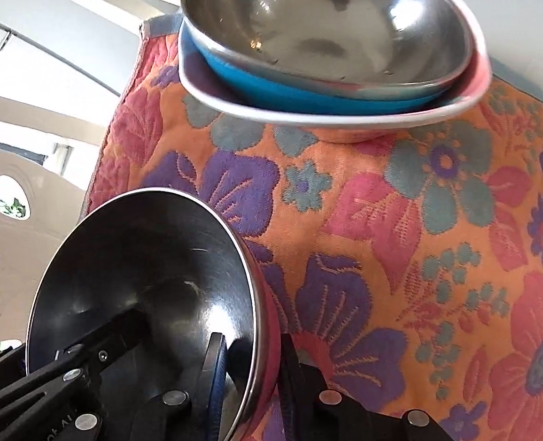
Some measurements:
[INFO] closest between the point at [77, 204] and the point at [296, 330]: point at [296, 330]
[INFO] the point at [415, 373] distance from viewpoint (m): 0.106
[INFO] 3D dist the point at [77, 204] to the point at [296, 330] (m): 0.241
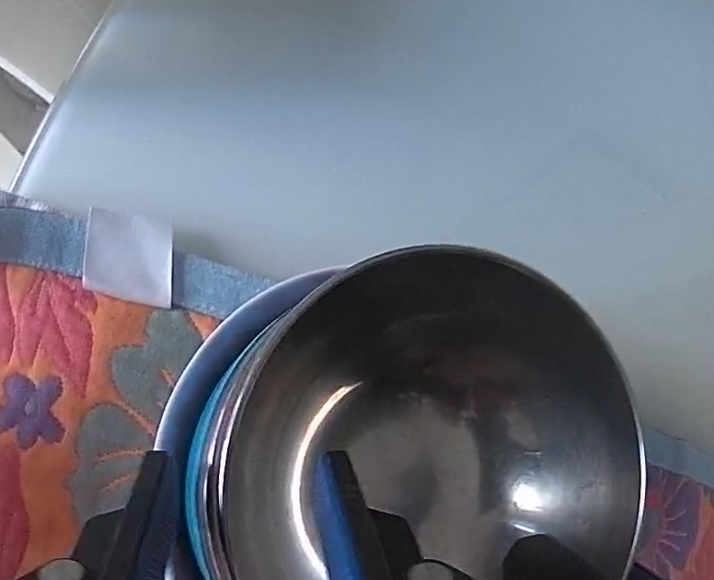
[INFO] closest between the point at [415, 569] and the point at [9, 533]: point at [415, 569]
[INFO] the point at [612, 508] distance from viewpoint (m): 0.129
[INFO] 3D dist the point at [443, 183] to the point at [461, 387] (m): 0.134
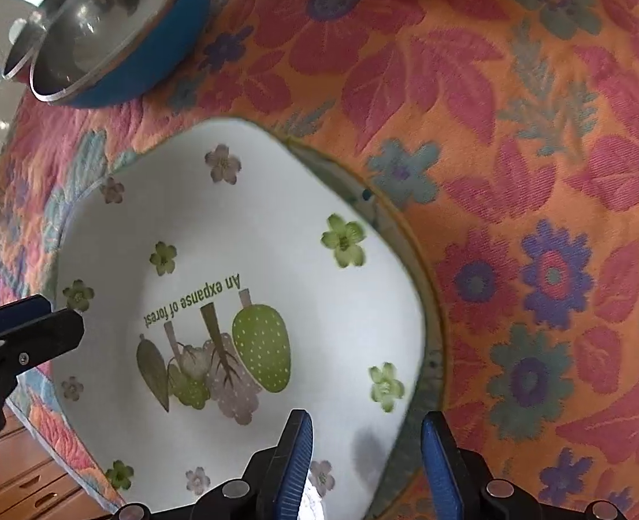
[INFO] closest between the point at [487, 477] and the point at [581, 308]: point at [487, 477]
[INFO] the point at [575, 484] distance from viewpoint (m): 0.118
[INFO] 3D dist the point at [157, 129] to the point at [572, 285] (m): 0.239
